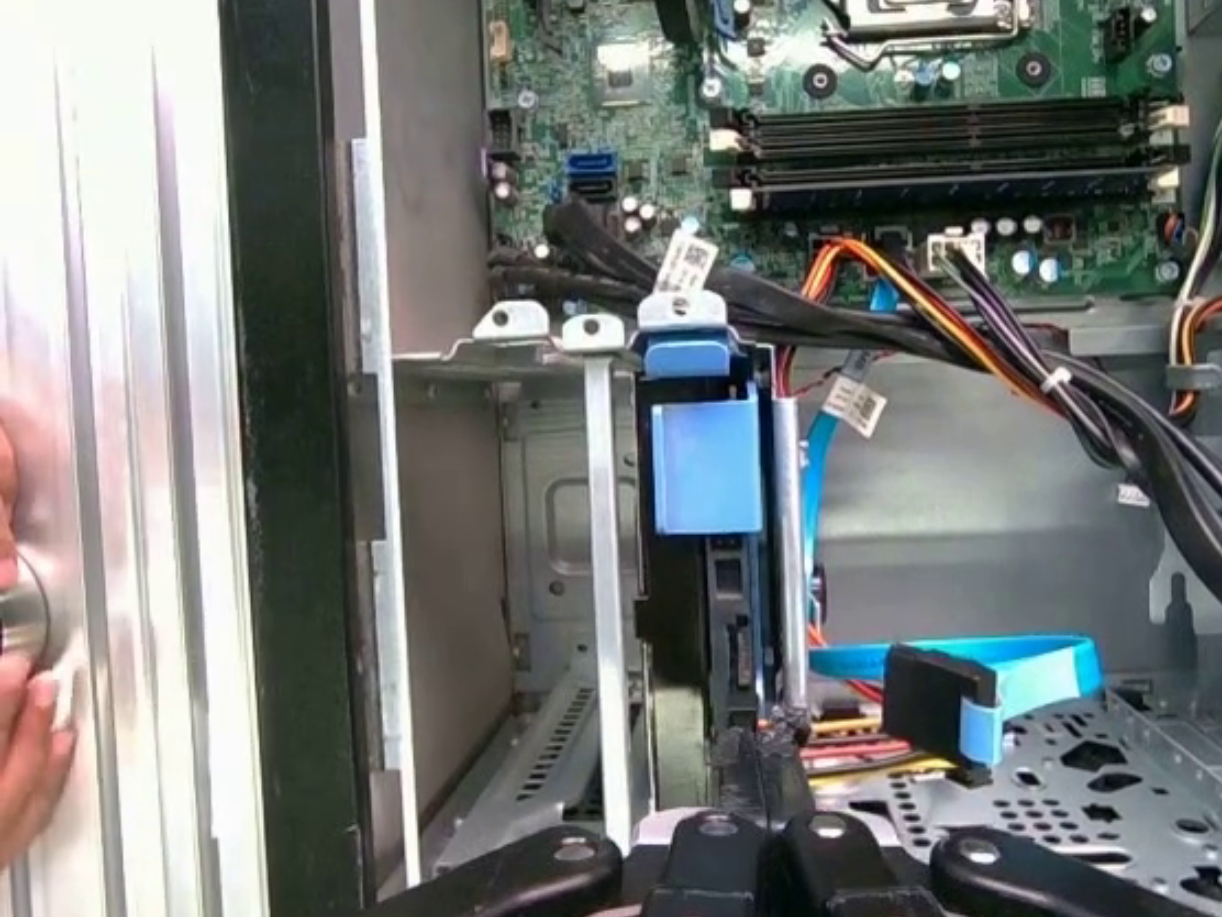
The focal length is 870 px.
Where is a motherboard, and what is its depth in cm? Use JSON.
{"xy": [763, 69], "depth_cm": 30.6}
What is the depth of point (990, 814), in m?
0.242
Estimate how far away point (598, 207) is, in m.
0.297
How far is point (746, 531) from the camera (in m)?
0.173
